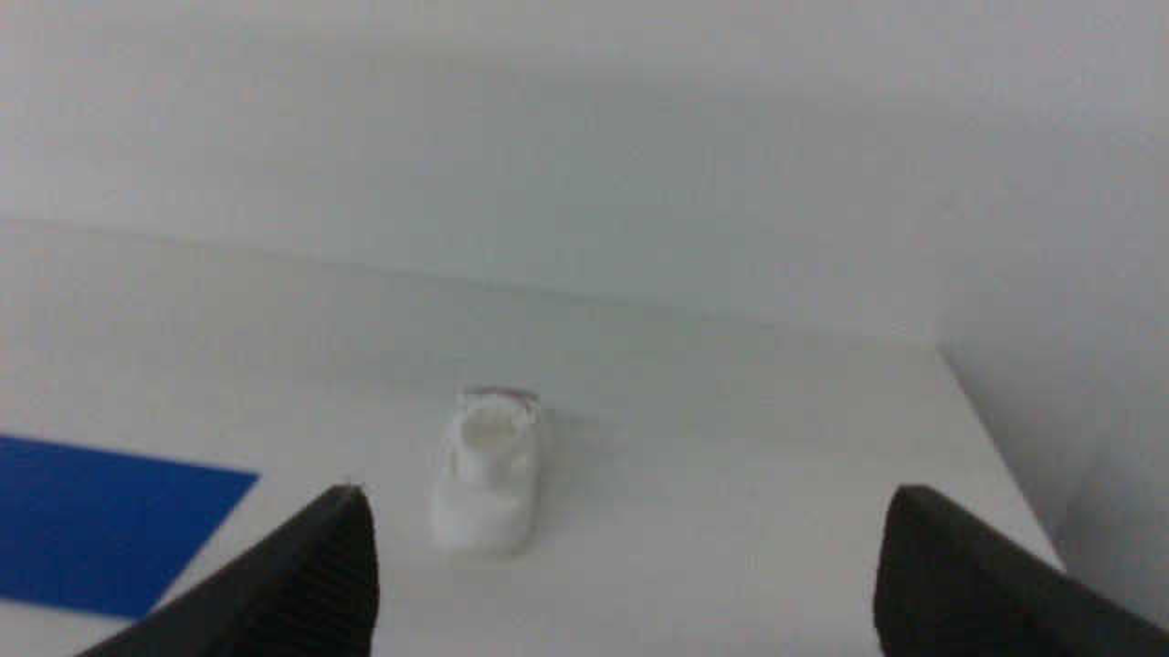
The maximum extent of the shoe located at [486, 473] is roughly 0.082 m.
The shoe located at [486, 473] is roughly 0.046 m across.
